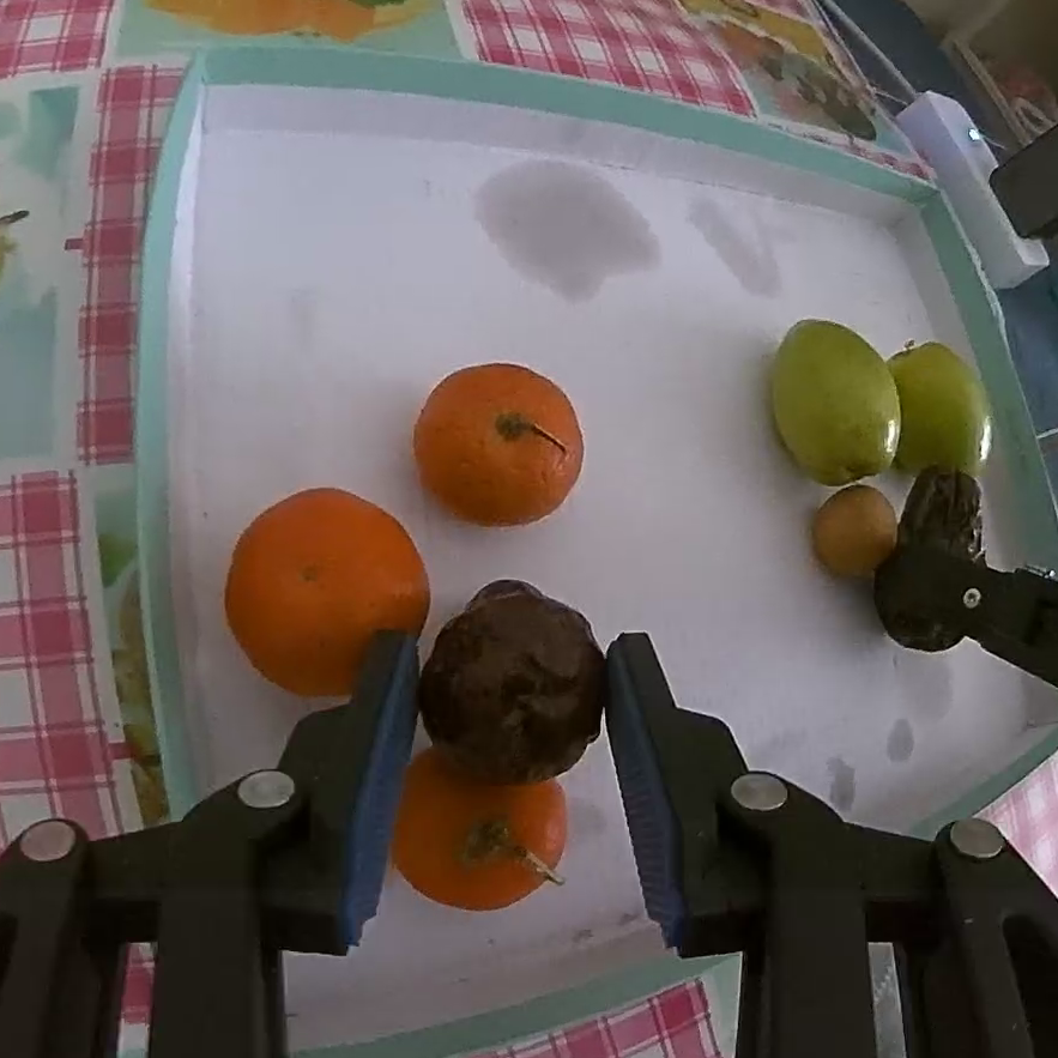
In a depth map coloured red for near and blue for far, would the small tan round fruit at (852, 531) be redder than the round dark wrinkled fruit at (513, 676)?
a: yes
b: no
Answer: b
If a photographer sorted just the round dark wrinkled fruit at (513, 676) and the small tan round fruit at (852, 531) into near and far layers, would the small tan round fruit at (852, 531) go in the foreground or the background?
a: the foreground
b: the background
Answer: b
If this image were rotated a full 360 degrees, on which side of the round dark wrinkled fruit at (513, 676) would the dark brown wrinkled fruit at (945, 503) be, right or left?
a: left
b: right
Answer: b
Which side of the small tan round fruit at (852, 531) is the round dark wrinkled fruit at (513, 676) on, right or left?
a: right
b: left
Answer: b
